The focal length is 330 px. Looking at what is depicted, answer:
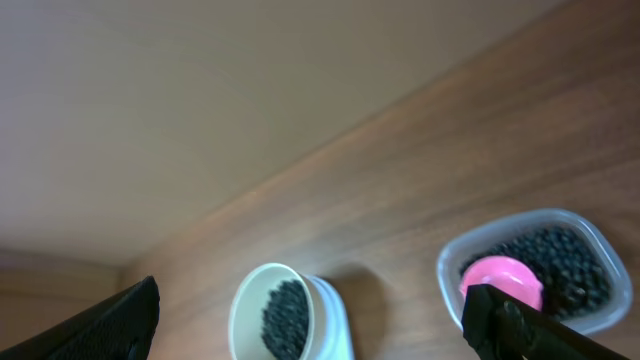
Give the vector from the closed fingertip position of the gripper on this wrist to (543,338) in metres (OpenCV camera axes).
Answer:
(0.047, -0.002, -0.029)

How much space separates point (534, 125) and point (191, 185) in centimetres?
65.8

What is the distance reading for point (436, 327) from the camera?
0.427 meters

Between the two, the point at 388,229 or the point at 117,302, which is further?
the point at 388,229

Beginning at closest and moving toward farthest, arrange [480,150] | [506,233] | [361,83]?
[506,233] < [480,150] < [361,83]

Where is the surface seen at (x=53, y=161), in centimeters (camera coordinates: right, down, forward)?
(-49.6, -3.4, 60.5)

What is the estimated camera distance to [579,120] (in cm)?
40.9

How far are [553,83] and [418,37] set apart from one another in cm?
19.7

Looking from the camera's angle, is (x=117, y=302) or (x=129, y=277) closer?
(x=117, y=302)

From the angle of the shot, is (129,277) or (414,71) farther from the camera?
(129,277)

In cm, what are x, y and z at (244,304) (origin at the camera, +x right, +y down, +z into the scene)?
(-11.9, 20.7, 53.5)

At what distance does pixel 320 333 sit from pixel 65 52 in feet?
1.681

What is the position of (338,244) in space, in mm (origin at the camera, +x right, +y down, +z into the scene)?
(38, 114, 569)

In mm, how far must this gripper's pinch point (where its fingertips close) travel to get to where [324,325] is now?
400

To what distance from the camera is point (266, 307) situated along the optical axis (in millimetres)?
551

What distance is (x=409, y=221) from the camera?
19.77 inches

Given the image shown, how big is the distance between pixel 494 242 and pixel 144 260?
96.6 centimetres

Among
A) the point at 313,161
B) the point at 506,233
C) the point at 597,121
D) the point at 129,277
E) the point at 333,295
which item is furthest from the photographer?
the point at 129,277

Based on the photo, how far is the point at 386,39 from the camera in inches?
18.98

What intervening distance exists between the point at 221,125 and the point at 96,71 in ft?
0.654

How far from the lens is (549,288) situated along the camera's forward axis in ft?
1.133

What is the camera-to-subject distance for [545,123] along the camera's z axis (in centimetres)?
43.2

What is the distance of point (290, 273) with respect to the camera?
51.4 centimetres

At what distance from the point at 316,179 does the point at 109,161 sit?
0.406 m

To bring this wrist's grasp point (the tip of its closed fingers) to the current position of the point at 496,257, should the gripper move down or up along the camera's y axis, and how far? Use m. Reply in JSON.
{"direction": "down", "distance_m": 0.054}

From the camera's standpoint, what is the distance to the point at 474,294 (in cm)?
9.5

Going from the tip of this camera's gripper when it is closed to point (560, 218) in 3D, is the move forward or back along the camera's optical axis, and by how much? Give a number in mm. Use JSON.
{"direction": "forward", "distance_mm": 235}
